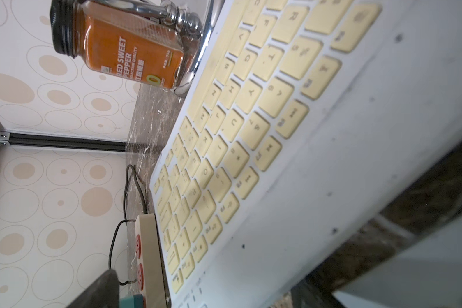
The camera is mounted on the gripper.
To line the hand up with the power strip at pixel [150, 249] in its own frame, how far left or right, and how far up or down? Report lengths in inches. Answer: 4 to the left, then 7 down
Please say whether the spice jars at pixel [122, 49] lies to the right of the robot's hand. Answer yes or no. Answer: no
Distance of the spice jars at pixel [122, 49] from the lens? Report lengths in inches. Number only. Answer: 7
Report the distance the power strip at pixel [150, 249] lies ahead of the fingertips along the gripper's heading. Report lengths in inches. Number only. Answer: 7
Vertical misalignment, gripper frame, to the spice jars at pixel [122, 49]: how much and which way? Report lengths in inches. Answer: 4 up
